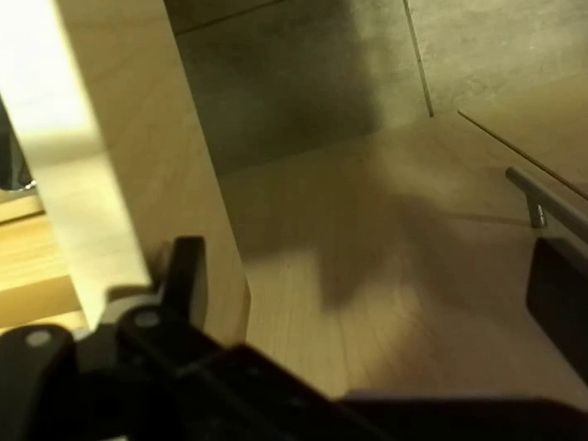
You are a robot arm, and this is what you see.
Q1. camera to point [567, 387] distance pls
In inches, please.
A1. In this image, the depth of point [567, 387] is roughly 11.4 in.

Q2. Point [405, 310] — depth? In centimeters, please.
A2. The range from the camera to point [405, 310] is 38.7 cm.

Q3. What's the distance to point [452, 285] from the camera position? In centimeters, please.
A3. The estimated depth of point [452, 285] from the camera is 40.0 cm.

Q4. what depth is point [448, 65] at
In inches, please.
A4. From the lens, point [448, 65] is about 35.7 in away.

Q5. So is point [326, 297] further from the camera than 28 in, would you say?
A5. No

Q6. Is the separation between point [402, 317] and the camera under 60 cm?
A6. Yes

